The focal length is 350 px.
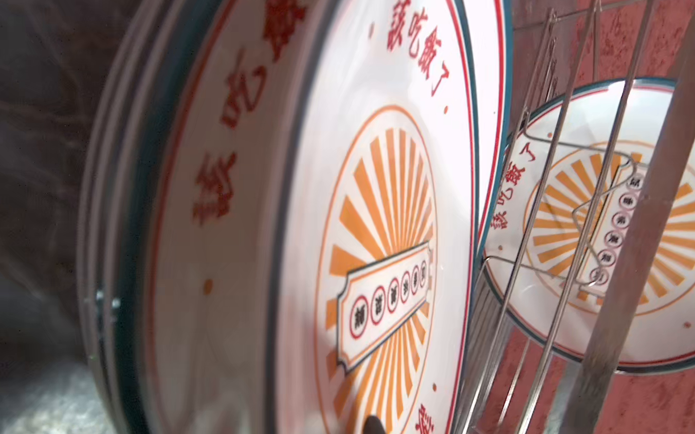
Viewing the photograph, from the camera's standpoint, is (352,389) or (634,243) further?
(634,243)

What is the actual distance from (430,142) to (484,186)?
0.236ft

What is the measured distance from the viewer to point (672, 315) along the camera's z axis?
0.765 feet

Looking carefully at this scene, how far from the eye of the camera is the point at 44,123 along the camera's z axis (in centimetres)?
6.5

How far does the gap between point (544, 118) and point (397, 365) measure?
217 mm

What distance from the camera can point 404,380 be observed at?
134 millimetres

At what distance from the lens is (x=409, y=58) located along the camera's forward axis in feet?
0.362

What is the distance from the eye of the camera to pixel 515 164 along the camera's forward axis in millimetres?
260

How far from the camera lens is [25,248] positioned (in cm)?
6.6

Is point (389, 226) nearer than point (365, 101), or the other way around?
point (365, 101)

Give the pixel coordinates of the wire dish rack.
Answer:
(635, 253)

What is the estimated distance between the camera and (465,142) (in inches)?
6.55

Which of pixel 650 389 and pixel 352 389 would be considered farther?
pixel 650 389

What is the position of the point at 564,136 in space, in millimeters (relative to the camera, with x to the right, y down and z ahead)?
(154, -53, 258)

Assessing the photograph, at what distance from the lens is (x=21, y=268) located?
6.6 cm

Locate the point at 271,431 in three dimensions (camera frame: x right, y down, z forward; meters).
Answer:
(-0.014, 0.037, 0.062)

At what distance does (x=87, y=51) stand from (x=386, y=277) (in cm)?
9.7

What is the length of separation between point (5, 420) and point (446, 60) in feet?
0.512
